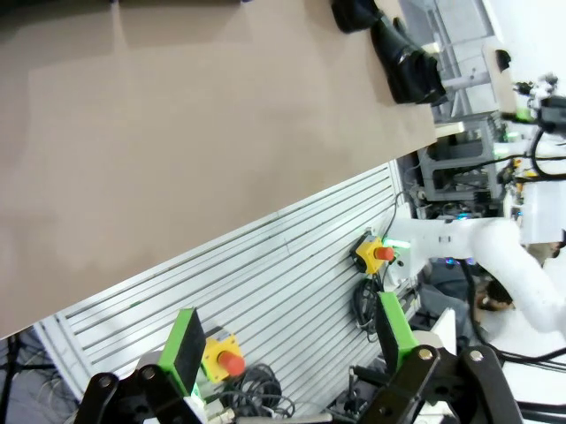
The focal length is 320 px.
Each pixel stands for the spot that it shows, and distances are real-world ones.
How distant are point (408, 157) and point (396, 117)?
199.0 cm

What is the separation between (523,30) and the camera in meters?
2.353

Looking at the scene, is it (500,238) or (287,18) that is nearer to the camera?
(287,18)

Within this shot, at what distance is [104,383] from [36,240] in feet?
0.942

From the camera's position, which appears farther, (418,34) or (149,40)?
(418,34)

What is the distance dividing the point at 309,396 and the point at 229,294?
15.43 inches

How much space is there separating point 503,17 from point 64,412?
478.3cm

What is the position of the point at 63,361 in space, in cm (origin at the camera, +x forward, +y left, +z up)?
(40.5, 36.8, -24.1)

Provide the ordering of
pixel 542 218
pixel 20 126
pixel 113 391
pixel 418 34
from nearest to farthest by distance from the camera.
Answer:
1. pixel 113 391
2. pixel 20 126
3. pixel 542 218
4. pixel 418 34

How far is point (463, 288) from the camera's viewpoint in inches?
93.20

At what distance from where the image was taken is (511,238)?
66.1 cm

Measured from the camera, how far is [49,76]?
0.948 feet

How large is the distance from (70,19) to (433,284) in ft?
9.816

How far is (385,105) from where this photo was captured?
740 mm

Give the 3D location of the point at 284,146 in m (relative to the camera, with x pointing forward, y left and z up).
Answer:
(0.529, 0.001, 0.118)

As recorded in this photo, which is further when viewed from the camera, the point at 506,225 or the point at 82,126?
the point at 506,225

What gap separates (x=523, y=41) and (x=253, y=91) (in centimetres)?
370.3

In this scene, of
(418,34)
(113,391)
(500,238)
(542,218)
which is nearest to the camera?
(113,391)

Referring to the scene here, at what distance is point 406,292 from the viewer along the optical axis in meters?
1.054

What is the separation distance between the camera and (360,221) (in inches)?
35.11

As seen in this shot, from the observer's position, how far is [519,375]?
210.3cm

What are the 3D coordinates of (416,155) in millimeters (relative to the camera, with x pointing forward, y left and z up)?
(2695, -1187, 554)

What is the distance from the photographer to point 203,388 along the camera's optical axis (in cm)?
55.9
